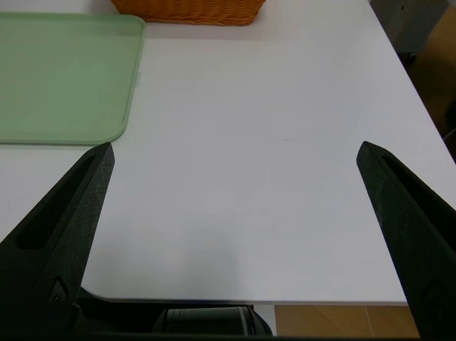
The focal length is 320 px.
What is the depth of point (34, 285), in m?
0.06
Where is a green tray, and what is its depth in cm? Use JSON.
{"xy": [6, 77], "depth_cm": 43.9}
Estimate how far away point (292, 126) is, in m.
0.41
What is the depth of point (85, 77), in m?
0.44
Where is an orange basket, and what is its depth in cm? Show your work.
Pixel: (218, 6)
Opposite edges: (115, 6), (261, 6)
Apparent span = 261 − 115 = 146 px
True span ≈ 23.1 cm
Distance = focal length × true span ÷ apparent span = 320 × 23.1 ÷ 146 = 50.6 cm
